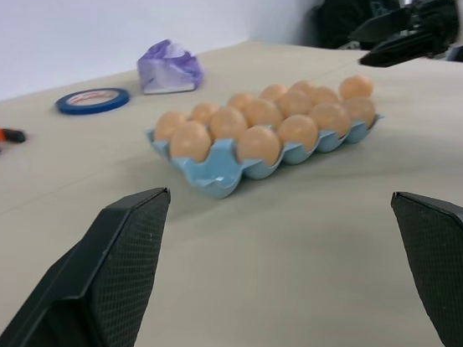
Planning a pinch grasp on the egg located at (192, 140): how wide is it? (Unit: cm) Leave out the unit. 3.7
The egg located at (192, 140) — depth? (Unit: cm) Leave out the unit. 30.6
